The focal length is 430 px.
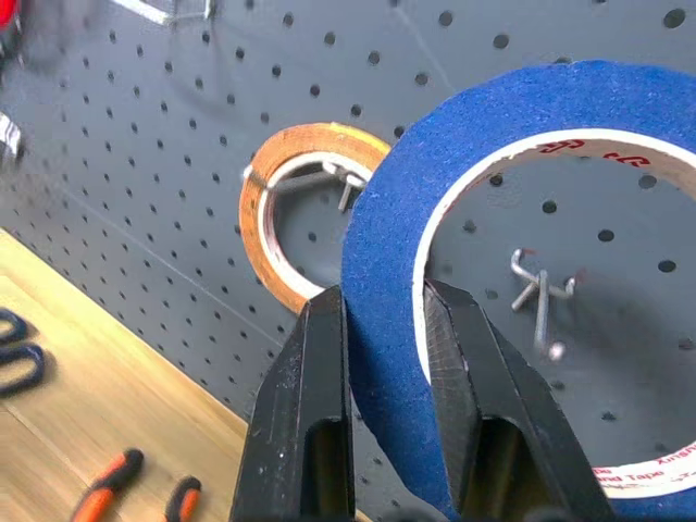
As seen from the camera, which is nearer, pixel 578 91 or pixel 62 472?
pixel 578 91

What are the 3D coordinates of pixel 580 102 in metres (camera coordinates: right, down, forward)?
(0.052, -0.036, 0.094)

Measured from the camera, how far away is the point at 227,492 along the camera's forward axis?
30.9 cm

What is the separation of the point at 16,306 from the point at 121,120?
0.204 metres

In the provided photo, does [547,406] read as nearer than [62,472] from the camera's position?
Yes

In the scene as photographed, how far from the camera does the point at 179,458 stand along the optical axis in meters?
0.317

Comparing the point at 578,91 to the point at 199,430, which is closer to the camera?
the point at 578,91

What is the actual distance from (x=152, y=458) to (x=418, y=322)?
11.78 inches

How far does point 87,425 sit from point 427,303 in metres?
0.327

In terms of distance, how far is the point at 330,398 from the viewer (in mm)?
66

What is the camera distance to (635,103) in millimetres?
92

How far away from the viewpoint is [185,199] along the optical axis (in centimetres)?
29.3

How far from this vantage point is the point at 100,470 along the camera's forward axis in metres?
0.294

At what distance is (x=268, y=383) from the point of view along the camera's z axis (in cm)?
6.9

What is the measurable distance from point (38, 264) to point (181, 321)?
0.135m

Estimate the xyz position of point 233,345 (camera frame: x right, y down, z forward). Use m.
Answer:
(-0.087, 0.064, 0.330)

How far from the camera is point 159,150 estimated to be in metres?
0.284
